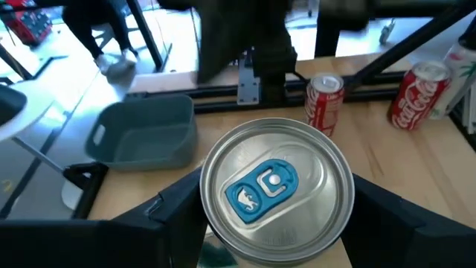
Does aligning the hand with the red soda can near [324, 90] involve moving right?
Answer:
Yes.
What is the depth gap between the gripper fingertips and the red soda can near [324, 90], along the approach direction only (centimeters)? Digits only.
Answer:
30.9
